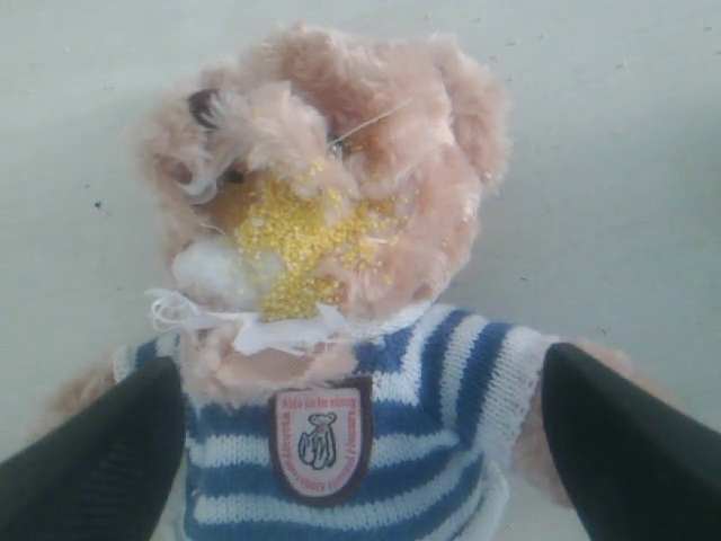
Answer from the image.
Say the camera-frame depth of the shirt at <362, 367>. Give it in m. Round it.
0.17

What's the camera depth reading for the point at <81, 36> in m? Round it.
0.25

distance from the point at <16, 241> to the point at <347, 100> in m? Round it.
0.18

